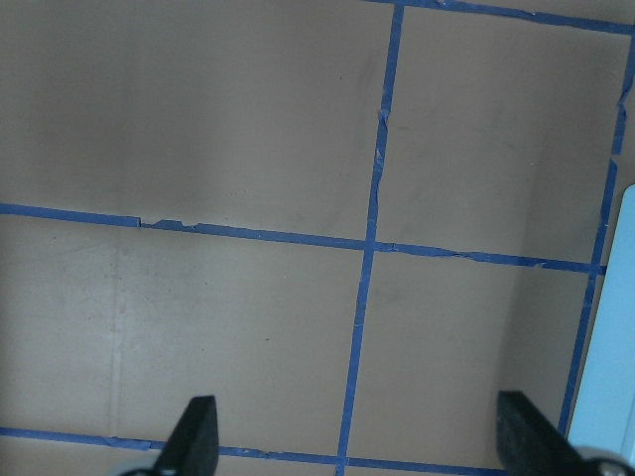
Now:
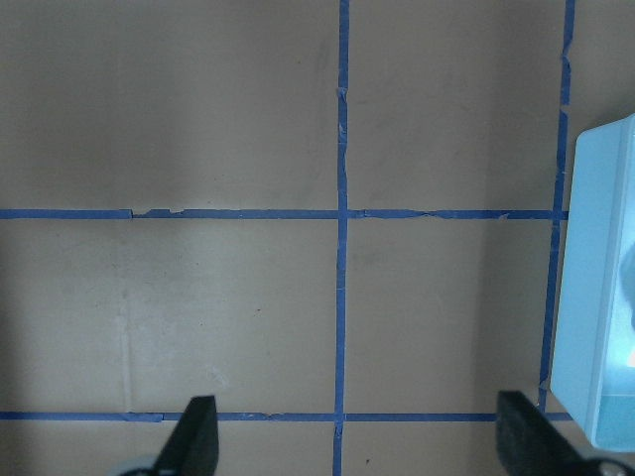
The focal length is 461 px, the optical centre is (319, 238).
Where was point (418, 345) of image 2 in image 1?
[433, 392]
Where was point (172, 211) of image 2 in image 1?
[184, 224]
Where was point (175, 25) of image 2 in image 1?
[210, 22]
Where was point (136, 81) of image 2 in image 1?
[160, 79]
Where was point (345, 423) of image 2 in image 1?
[347, 468]
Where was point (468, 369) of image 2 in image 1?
[484, 421]
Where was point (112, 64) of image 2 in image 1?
[136, 57]
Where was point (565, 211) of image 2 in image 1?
[603, 266]
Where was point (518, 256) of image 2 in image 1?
[549, 308]
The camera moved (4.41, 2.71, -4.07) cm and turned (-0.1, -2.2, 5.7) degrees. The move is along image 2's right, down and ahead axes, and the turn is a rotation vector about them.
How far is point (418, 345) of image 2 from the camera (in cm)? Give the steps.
Same point in image 1: (433, 392)
Lens distortion: small
Corrected for the turn = (433, 392) rotated by (0.1, 2.2, -5.7) degrees = (467, 380)
Shift in x = 467 - 418 = 49 px
Pixels from centre = 467 - 319 = 148 px
Depth = (focal length × move right - pixels from centre × move ahead) / shift = (461 × 4.41 - 148 × (-4.07)) / 49 = (2033.01 - (-602.36)) / 49 = 2635.37 / 49 = 53.8 cm
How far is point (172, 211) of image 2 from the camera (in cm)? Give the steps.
Same point in image 1: (184, 224)
Lens distortion: small
Corrected for the turn = (184, 224) rotated by (0.1, 2.2, -5.7) degrees = (202, 236)
Shift in x = 202 - 172 = 30 px
Pixels from centre = 202 - 319 = -117 px
Depth = (focal length × move right - pixels from centre × move ahead) / shift = (461 × 4.41 - (-117) × (-4.07)) / 30 = (2033.01 - 476.19) / 30 = 1556.82 / 30 = 51.9 cm
